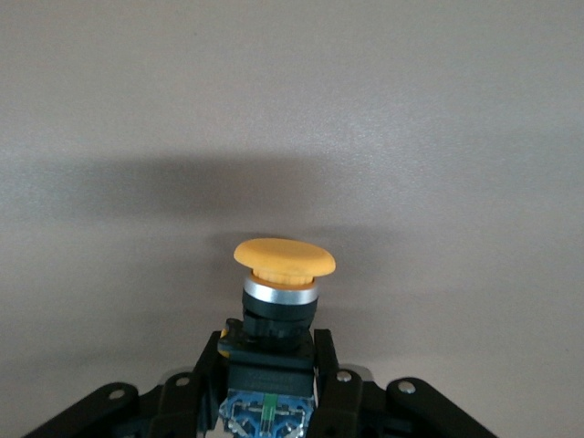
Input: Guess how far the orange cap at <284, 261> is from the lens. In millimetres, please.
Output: 135 millimetres
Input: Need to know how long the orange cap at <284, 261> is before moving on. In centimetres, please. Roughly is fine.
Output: 4 centimetres
